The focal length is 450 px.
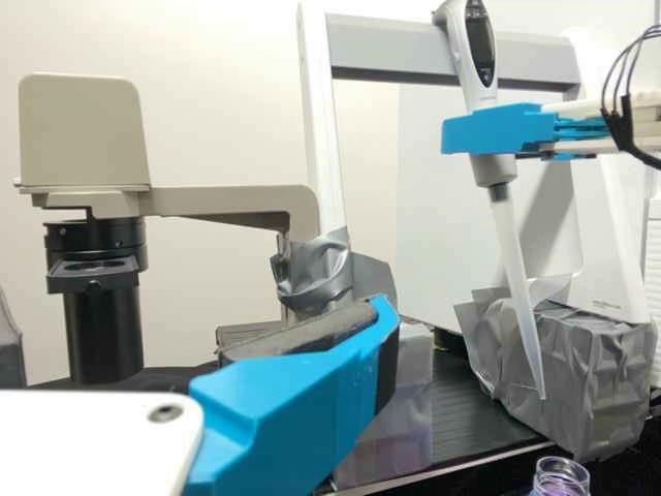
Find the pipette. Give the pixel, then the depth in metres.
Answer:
(480, 73), 0.356 metres

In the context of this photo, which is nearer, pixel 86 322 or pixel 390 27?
pixel 86 322

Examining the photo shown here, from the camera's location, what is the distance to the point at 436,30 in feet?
1.32

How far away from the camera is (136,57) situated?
1.06 metres

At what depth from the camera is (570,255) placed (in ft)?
1.57

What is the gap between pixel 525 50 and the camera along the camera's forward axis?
1.396 ft

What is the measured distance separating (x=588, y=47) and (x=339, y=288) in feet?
1.15

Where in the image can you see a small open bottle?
(563, 476)

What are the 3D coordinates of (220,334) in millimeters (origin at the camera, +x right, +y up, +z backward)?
(-197, -154, -810)

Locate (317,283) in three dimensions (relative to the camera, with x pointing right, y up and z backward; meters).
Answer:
(-0.010, -0.026, -0.328)

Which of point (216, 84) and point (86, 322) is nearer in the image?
point (86, 322)

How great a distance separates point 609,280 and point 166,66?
103.1cm

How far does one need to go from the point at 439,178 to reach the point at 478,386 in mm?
289

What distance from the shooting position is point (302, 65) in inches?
14.92

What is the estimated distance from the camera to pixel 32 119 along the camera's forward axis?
10.70 inches

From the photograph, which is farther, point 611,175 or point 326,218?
point 611,175

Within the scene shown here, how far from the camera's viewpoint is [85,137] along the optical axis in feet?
0.92

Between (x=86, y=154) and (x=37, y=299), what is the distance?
0.94 metres

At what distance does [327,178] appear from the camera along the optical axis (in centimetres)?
34.6
